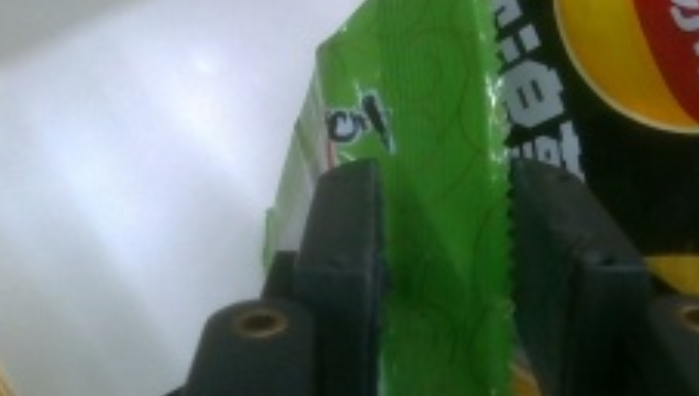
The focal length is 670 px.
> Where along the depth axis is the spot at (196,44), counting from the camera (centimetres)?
Relative to the camera, the spot at (196,44) sits at a depth of 26.5 cm.
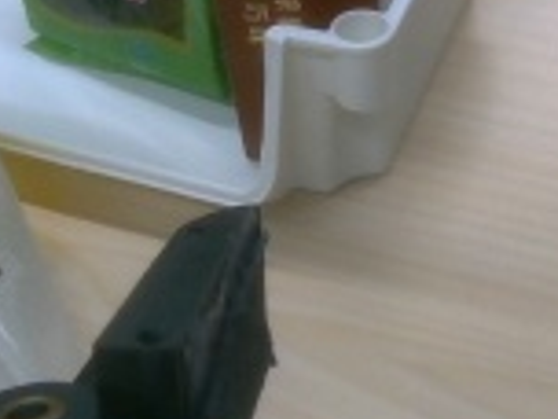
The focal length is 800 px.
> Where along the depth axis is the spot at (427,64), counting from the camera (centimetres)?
Relative to the camera, the spot at (427,64) sits at a depth of 31.2 cm.
